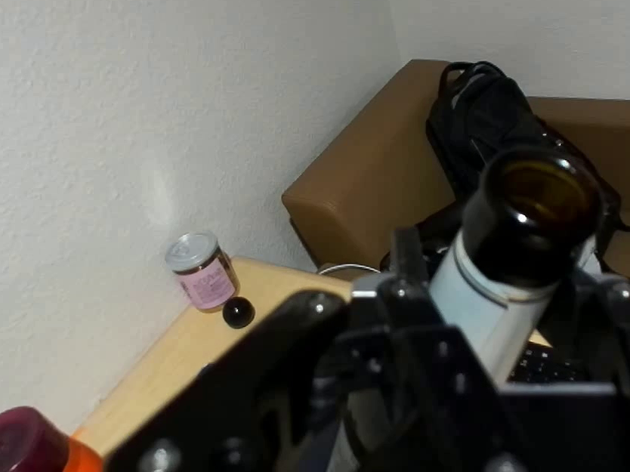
After exchanging the two side halves of this picture, would the left half contain the jar near <196, 259>?
no
From the middle of the image, which direction, left or right, should a sideways sweep go so that it reaches the border having never met the jar near <196, 259>?
right
